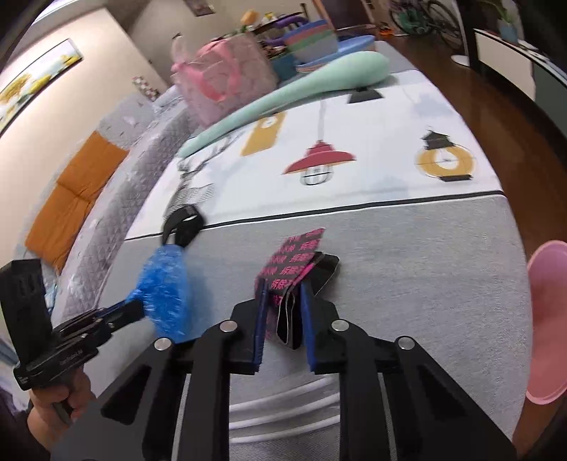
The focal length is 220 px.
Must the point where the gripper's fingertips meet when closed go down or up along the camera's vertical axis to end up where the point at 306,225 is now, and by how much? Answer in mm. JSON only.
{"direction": "up", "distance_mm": 43}

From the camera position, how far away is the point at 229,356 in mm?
66

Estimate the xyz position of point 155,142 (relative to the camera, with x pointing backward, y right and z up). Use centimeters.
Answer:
(-94.6, -68.4, 48.6)

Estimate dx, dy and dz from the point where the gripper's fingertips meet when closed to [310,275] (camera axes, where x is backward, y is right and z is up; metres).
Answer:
(0.000, 0.015, 0.011)

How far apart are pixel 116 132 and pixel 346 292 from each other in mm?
1955

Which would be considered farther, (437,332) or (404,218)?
(404,218)

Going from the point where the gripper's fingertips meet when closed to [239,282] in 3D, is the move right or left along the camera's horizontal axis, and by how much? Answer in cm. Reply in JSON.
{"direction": "left", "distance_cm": 4.0}

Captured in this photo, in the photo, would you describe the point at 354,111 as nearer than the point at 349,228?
No

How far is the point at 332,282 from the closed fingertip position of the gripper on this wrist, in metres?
0.038

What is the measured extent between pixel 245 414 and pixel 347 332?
11.3 centimetres

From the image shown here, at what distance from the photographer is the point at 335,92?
309 mm

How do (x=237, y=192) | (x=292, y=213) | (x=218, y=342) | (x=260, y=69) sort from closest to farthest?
(x=218, y=342) → (x=292, y=213) → (x=237, y=192) → (x=260, y=69)

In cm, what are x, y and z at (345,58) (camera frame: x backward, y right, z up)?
(-26.4, 10.3, 28.8)

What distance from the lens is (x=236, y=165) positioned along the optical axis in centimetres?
29.8

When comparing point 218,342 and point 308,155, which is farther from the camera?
point 308,155

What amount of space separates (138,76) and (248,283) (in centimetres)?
247.2

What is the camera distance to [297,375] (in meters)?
0.120

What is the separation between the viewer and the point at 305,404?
106 mm

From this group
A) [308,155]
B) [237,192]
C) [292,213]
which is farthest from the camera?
[237,192]

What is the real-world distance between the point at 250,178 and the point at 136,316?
0.202 meters

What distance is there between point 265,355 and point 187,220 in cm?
17.8

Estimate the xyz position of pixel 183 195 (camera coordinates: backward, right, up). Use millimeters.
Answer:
(-332, -167, 62)

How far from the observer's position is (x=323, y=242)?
0.168 meters

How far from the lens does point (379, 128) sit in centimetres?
21.2

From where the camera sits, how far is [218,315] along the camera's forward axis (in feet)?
0.567

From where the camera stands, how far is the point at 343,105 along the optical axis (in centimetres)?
27.2

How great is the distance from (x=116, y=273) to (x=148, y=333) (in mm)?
211
